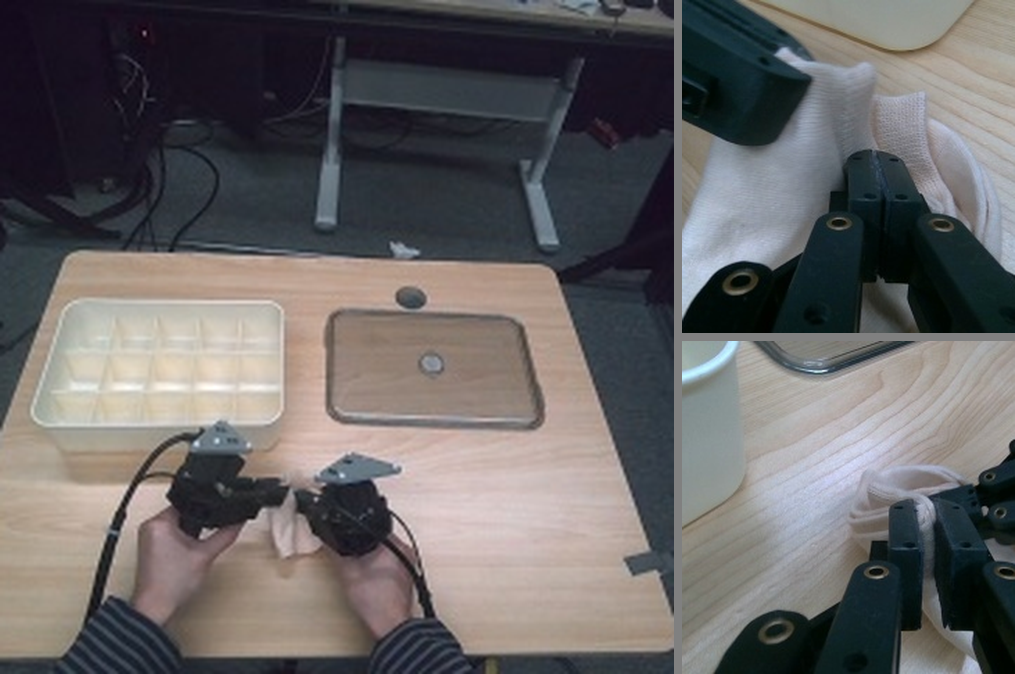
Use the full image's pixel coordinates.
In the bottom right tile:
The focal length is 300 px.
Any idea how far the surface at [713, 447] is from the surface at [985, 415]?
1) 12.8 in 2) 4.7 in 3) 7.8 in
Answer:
3
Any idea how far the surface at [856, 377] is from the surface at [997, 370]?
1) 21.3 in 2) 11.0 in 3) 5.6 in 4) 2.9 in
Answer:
3
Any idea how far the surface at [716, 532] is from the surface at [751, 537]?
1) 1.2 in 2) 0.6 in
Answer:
2
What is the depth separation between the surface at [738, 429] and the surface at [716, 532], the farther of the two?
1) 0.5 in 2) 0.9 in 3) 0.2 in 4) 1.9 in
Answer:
2
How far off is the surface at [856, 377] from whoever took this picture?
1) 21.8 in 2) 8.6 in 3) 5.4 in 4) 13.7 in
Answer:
2
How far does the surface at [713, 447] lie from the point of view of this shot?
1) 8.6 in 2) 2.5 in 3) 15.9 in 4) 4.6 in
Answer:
4
